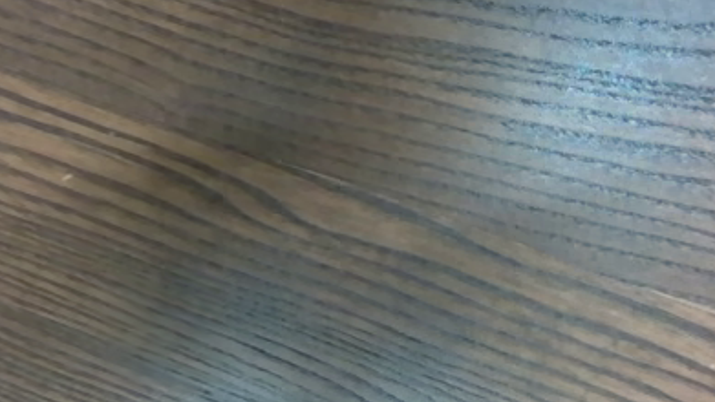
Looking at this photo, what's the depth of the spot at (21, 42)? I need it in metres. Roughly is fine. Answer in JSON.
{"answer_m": 0.17}
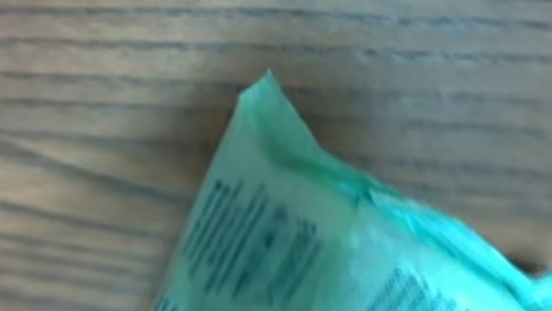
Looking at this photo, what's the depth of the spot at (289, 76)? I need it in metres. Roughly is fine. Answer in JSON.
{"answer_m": 0.13}
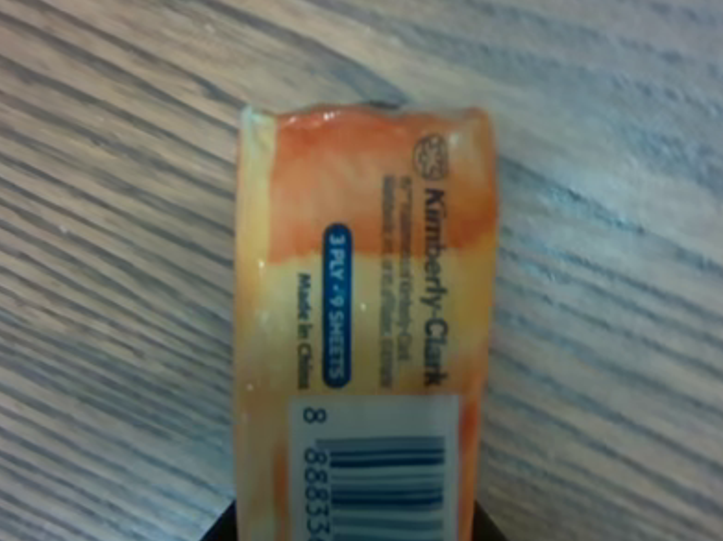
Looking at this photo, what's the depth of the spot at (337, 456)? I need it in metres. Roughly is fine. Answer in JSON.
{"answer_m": 0.07}
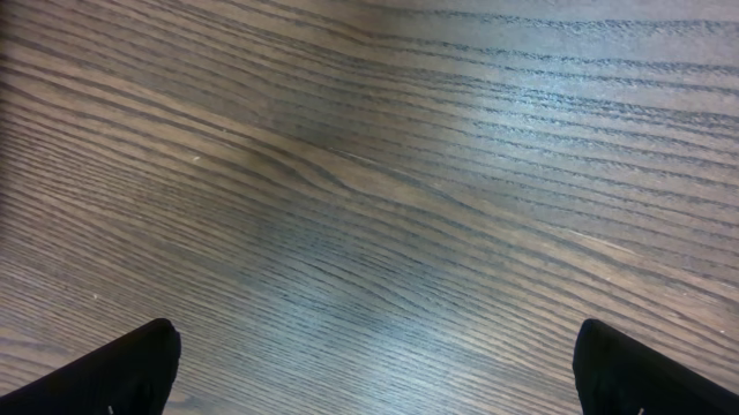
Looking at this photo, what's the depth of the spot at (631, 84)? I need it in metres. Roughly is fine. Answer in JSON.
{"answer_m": 0.15}
